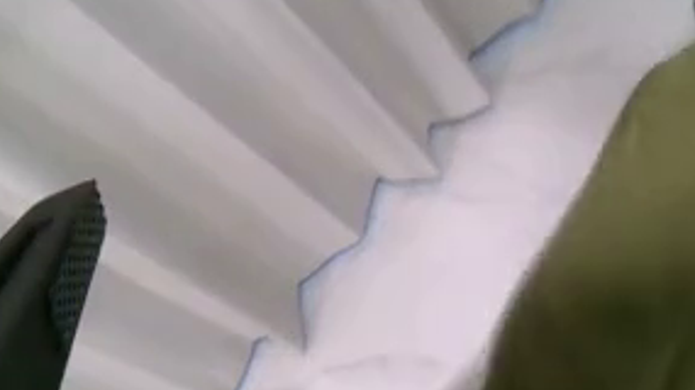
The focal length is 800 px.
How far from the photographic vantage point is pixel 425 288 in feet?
4.559

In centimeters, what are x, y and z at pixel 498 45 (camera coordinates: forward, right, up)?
(155.9, 29.6, 29.1)

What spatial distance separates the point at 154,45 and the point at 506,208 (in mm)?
654

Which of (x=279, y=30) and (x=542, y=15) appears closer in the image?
(x=279, y=30)

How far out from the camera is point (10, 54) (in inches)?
39.56

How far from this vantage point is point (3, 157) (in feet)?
3.371

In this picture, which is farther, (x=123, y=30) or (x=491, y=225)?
(x=491, y=225)

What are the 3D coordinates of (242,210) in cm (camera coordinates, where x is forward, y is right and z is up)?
(134.8, -17.8, -2.9)

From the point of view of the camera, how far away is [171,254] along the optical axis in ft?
4.103

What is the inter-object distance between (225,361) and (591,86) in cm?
82.8

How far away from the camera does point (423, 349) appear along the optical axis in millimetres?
1332

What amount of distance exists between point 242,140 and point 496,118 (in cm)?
50.9

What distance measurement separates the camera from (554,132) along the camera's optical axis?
1.404 metres

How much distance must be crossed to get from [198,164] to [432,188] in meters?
0.462

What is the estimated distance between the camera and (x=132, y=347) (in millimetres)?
1298

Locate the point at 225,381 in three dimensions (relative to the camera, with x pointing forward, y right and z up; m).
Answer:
(1.463, -0.227, -0.350)

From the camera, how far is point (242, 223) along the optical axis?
1363 millimetres

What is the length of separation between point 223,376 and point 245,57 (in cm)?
60.1

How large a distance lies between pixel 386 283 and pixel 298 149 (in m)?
0.298

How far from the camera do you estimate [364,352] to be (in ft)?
4.560
